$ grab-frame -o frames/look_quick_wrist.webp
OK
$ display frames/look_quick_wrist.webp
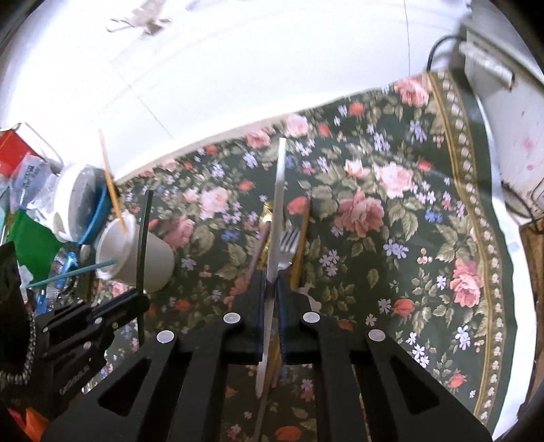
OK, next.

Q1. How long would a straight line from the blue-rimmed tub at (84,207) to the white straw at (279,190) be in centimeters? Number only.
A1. 51

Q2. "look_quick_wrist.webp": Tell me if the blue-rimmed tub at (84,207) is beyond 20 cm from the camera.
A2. yes

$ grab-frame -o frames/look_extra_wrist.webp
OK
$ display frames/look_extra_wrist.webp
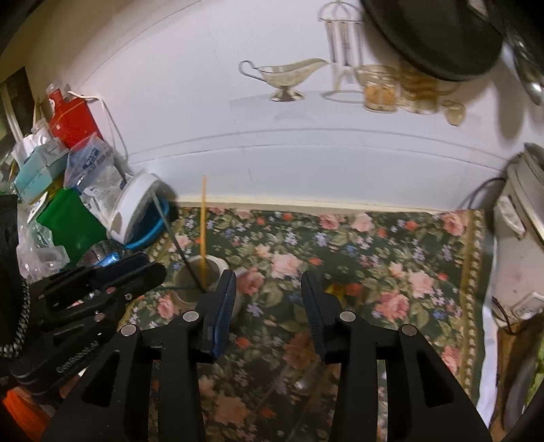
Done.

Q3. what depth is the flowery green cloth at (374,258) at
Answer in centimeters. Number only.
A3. 36

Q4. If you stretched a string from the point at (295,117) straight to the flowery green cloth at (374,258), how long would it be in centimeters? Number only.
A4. 29

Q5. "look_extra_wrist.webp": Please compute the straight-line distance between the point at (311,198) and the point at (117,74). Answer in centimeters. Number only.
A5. 52

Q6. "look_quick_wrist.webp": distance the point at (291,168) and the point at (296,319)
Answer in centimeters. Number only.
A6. 25

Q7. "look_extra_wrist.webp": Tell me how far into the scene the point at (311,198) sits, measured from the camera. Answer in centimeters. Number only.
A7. 43

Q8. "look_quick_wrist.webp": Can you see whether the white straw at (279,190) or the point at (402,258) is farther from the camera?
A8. point at (402,258)

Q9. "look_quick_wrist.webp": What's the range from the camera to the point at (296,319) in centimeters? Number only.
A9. 8

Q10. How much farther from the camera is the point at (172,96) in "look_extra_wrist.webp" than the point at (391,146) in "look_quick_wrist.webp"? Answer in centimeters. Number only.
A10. 7

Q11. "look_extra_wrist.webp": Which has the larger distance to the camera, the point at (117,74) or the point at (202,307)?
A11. point at (117,74)

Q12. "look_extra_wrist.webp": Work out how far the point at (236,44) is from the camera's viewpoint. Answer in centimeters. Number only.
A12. 23

